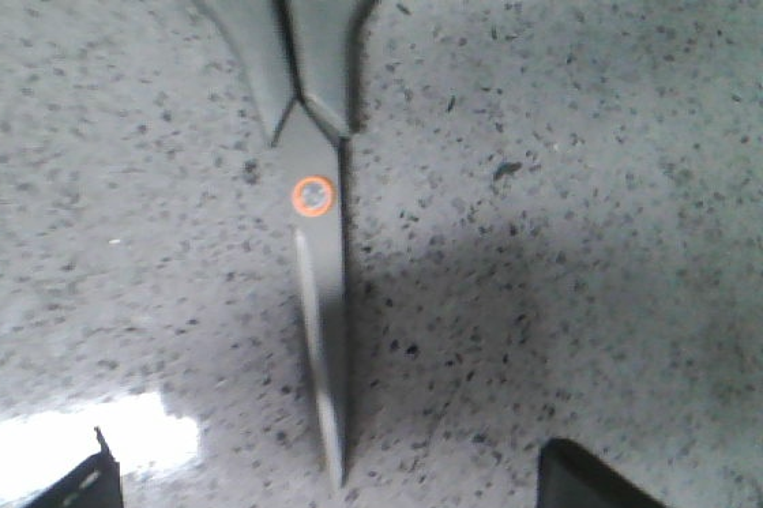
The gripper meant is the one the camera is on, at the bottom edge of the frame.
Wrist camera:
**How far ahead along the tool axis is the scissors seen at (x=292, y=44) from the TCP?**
9.1cm

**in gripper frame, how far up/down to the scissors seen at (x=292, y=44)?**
7.5cm up

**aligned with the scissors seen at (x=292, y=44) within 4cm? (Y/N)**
N

